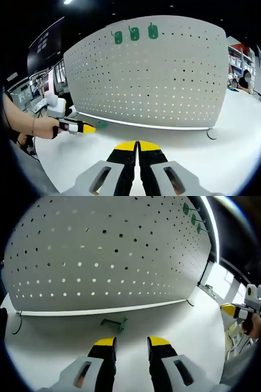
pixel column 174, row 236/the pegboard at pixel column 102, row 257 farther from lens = Pixel column 174, row 236.
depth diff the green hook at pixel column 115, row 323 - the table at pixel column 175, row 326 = -41 mm.
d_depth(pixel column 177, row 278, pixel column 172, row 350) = 176 mm.
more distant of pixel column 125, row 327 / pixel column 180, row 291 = Pixel column 180, row 291.
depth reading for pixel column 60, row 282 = 99 mm.
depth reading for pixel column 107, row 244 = 105 mm.
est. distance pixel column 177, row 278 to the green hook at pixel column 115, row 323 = 220 mm.
